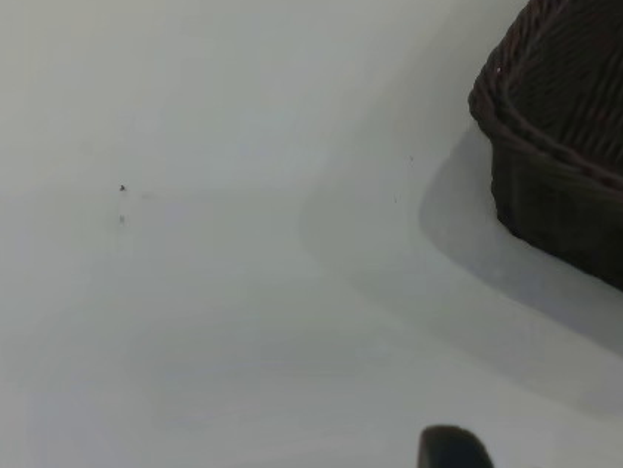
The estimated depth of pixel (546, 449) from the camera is 43 cm.
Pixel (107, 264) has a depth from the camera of 48 cm.
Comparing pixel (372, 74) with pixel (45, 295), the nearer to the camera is pixel (45, 295).
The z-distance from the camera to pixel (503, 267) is 48 cm.
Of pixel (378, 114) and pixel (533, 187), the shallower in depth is pixel (533, 187).
